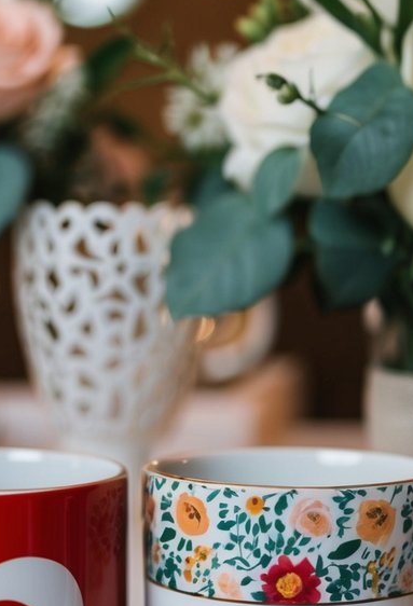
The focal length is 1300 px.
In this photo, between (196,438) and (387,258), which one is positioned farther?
(196,438)

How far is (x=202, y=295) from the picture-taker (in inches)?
25.6

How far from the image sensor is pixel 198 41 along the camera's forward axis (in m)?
2.48

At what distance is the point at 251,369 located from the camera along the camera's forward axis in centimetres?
148

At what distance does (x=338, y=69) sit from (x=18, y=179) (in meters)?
0.32

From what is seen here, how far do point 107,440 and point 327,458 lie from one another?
10.2 inches

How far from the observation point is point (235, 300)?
25.6 inches

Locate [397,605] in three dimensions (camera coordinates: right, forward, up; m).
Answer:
(0.07, 0.49, -0.11)

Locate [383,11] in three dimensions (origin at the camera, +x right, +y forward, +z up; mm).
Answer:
(85, 630, 140)

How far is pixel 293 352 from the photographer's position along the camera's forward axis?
2397 millimetres

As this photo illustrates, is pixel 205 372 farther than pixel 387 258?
Yes

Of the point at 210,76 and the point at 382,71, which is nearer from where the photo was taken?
the point at 382,71

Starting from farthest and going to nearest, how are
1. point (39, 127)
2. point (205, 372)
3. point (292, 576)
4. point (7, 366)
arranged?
point (7, 366) → point (205, 372) → point (39, 127) → point (292, 576)

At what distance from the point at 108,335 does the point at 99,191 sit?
0.21m

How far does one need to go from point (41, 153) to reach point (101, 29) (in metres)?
1.41

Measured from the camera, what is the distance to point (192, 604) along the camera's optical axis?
49cm

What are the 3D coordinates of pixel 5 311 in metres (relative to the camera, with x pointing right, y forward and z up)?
(-0.35, 2.29, -0.01)

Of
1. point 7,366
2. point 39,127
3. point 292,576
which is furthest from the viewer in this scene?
point 7,366

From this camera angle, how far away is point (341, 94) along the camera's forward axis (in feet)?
1.96

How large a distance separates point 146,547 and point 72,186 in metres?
0.48

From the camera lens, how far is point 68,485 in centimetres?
49

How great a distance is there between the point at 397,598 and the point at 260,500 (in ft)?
0.22

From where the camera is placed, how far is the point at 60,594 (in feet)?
1.57
